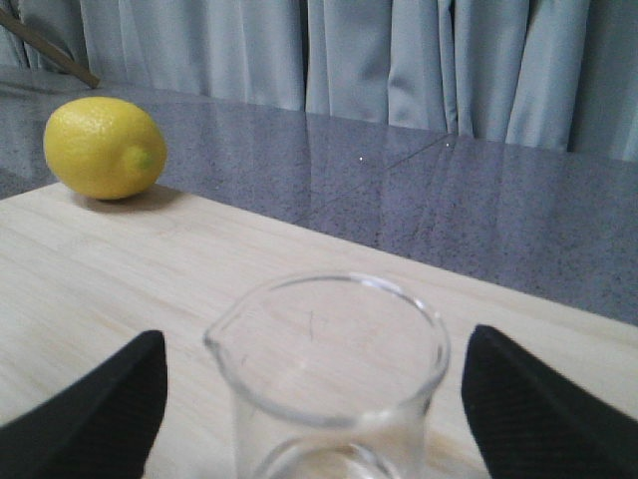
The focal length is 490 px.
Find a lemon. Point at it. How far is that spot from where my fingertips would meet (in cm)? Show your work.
Where the fingertips would meet: pixel (325, 361), depth ≈ 11.7 cm
Lemon: pixel (105, 147), depth ≈ 28.4 cm
Forward = object depth − fingertip depth = 28.4 − 11.7 = 16.7 cm
Right of the fingertips ≈ -12.6 cm
Down from the fingertips ≈ -7.9 cm
Total distance = √(forward² + right² + down²) = √(16.7² + (-12.6)² + (-7.9)²) = 22.4 cm
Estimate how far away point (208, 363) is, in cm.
17.9
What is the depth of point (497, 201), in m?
0.368
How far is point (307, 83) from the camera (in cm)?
65.1
